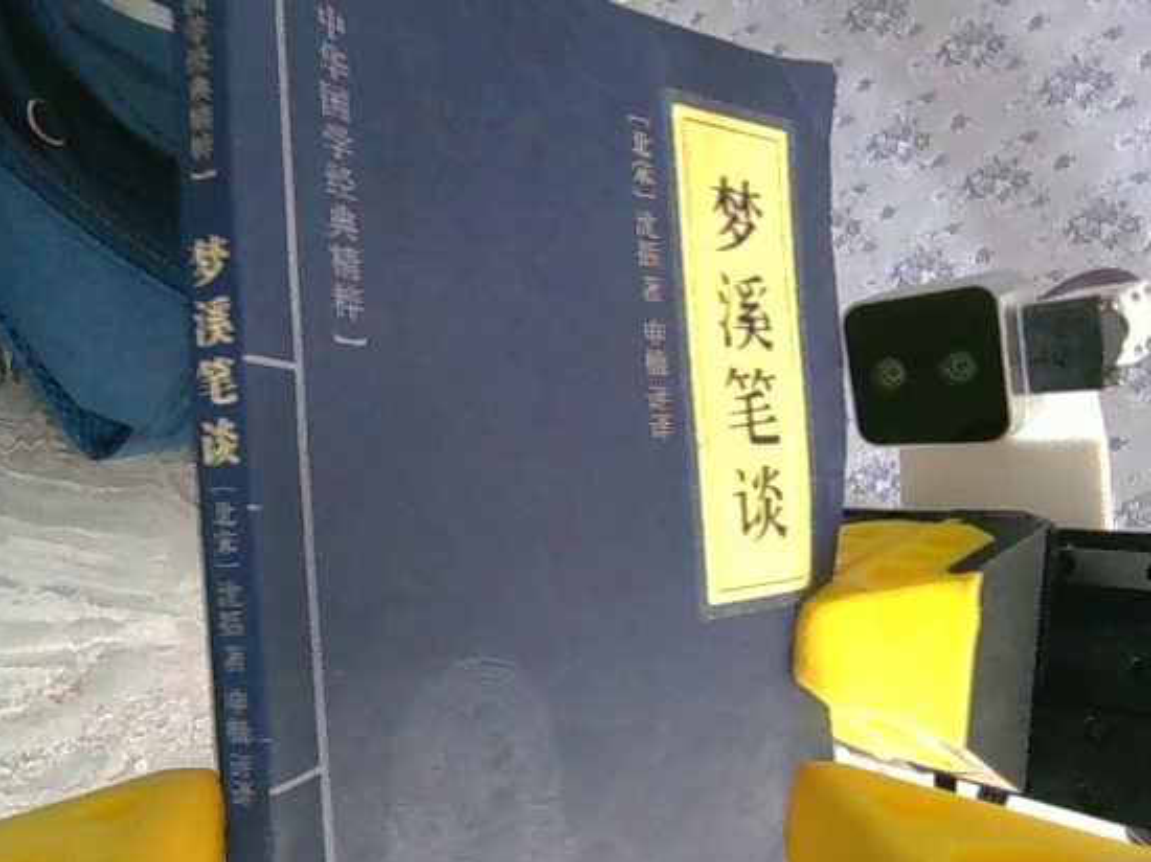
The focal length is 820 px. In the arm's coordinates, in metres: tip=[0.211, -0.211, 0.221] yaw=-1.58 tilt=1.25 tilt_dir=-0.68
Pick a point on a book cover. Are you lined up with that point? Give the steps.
Book cover: at (503, 526)
Spot straight below the gripper: (364, 814)
Error right in the image ≈ 0.011 m
Error up in the image ≈ 0.039 m
Image right, in the arm's axes = (cos(yaw), sin(yaw)) = (cos(-1.58), sin(-1.58)) = (-0.009, -1.000)
Image up, in the arm's axes = (-sin(yaw), cos(yaw)) = (1.000, -0.009)
Move = error right * image right + error up * image up = 0.011 * (-0.009, -1.000) + 0.039 * (1.000, -0.009) = (0.039, -0.011) m
New position = tip + move = (0.211, -0.211) + (0.039, -0.011) = (0.250, -0.222) m
Distance to move = sqrt(0.039^2 + (-0.011)^2) = 0.041 m
Lined up (within 0.02 m)? 0.041 >= 0.02, so no
